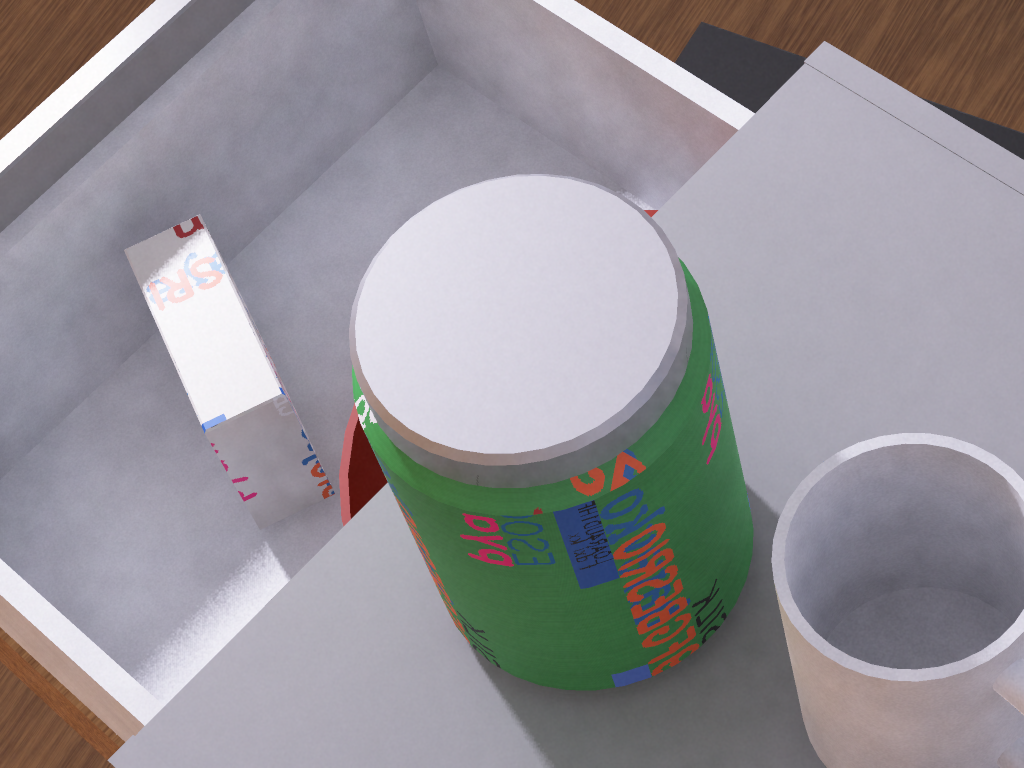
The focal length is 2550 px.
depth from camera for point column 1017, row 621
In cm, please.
Looks like 58.6 cm.
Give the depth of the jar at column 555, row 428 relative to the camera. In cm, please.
The depth is 58.3 cm.
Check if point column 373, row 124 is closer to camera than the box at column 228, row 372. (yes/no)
no
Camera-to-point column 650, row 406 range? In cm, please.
That's 58.8 cm.
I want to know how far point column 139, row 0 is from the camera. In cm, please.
248.7 cm from the camera.
